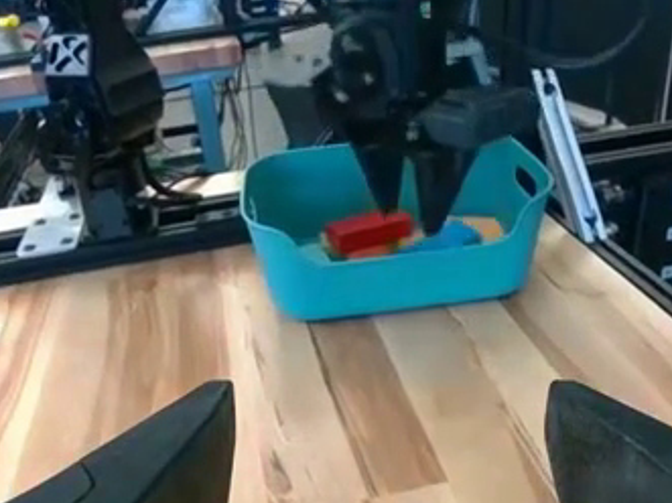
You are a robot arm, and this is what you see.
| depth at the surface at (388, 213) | 47.4 centimetres |
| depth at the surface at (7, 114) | 156.0 centimetres |
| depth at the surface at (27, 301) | 51.4 centimetres |
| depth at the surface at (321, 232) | 52.4 centimetres |
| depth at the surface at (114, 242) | 55.3 centimetres |
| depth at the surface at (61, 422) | 37.8 centimetres |
